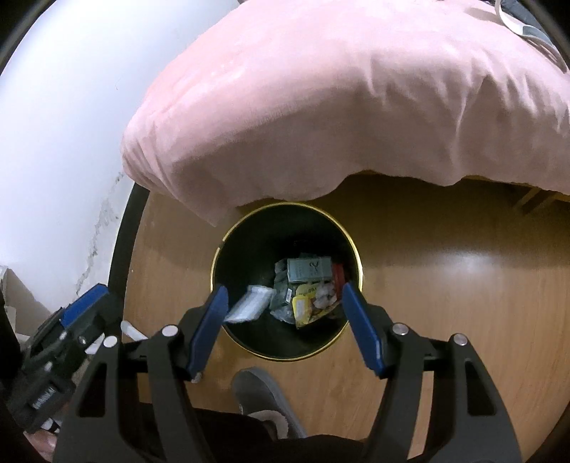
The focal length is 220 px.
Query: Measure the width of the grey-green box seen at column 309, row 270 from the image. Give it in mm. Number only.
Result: 60
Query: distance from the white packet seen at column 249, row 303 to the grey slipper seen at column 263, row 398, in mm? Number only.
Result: 299
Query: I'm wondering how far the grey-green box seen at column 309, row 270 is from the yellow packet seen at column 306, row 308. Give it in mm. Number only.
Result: 87
